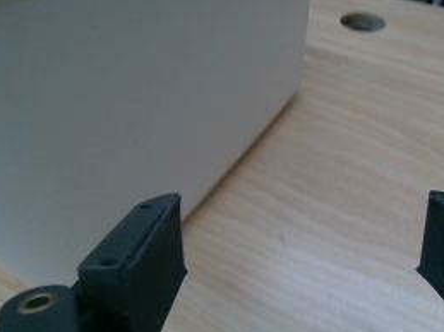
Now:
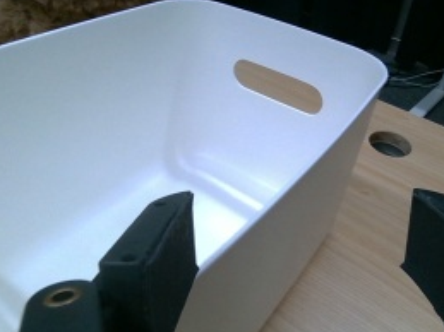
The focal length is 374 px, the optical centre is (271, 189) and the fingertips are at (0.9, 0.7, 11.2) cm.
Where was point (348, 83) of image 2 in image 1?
out of view
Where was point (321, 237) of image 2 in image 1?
[285, 98]
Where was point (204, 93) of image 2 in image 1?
out of view
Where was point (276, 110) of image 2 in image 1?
out of view
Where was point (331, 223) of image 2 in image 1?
[297, 88]
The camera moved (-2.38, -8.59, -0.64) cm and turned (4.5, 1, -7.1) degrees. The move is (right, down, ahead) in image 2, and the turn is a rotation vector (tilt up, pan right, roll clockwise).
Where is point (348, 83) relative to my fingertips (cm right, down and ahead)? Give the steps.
Match in image 1: out of view, so can't triangulate
Depth by eye ~ 26.7 cm
Right of the camera = (x - centre x) * depth / focal length = (348 - 271) * 26.7 / 374 = 5.5 cm
Down from the camera = (y - centre y) * depth / focal length = (83 - 189) * 26.7 / 374 = -7.6 cm
From the fingertips = (right, down, depth) - fingertips = (5.5, -7.6, 26.7) - (0.9, 0.7, 11.2) = (4.6, -8.3, 15.5) cm
Would closing now pinch that exact spot? no
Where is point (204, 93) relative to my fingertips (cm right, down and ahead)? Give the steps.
Match in image 1: out of view, so can't triangulate
Depth by eye ~ 33.2 cm
Right of the camera = (x - centre x) * depth / focal length = (204 - 271) * 33.2 / 374 = -5.9 cm
Down from the camera = (y - centre y) * depth / focal length = (93 - 189) * 33.2 / 374 = -8.5 cm
From the fingertips = (right, down, depth) - fingertips = (-5.9, -8.5, 33.2) - (0.9, 0.7, 11.2) = (-6.8, -9.2, 22.0) cm
Would closing now pinch that exact spot? no
